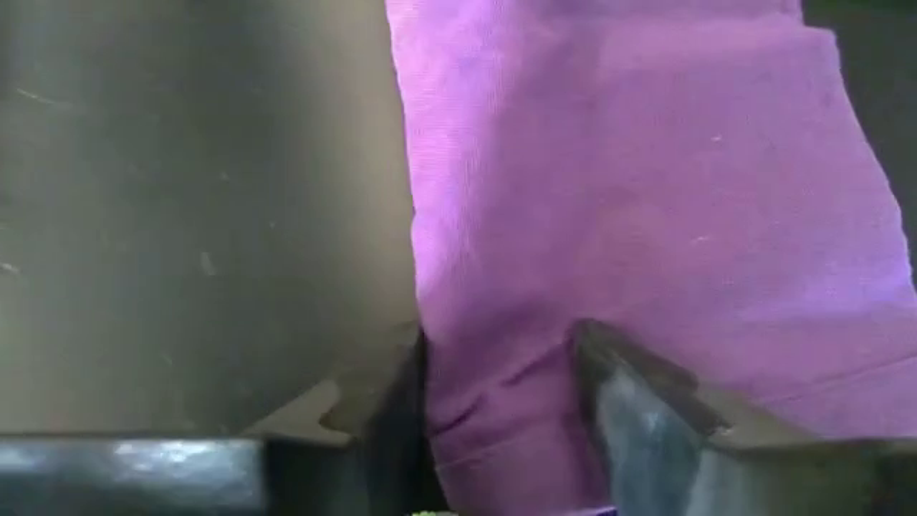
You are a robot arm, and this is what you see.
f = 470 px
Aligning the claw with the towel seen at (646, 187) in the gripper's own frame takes 3.1 cm to the right and 3.6 cm up.
